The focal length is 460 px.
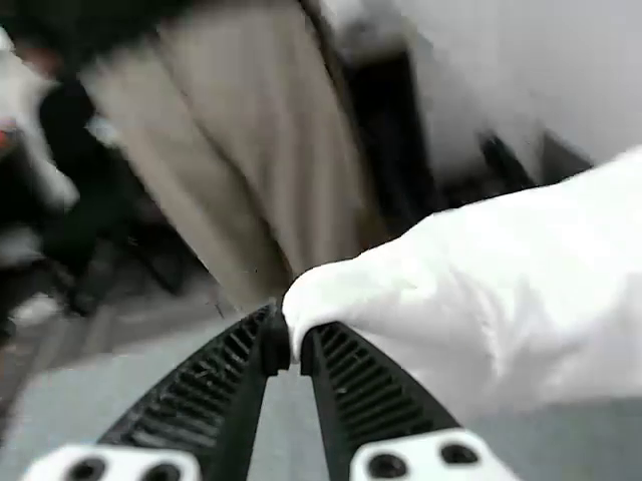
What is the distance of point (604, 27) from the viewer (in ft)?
2.337

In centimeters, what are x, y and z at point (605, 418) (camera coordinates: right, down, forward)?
(27.9, 17.1, 42.8)

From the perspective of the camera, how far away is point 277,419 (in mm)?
594

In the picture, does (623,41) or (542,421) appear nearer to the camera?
(542,421)

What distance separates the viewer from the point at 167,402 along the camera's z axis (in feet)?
0.297

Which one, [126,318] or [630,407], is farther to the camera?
[126,318]

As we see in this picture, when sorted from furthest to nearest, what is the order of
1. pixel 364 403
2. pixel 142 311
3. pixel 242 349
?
1. pixel 142 311
2. pixel 242 349
3. pixel 364 403

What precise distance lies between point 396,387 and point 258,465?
526mm

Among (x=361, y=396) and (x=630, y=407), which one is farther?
(x=630, y=407)

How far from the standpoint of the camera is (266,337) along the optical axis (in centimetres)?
11.7

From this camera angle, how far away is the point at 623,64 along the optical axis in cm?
71.9

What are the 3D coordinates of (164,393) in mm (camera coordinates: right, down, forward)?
(-29, 32, 93)

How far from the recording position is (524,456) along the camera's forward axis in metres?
0.431

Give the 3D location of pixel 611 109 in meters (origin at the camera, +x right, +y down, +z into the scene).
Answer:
(0.516, -0.217, 0.778)

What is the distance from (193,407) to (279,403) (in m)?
0.556

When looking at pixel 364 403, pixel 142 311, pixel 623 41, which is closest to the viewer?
pixel 364 403

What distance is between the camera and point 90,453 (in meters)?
0.074

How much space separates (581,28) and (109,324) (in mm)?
1742

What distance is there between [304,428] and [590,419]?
309mm

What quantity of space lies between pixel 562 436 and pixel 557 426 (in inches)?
0.44

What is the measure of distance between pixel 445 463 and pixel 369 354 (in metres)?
0.033

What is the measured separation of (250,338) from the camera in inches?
4.52

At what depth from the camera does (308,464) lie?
525mm
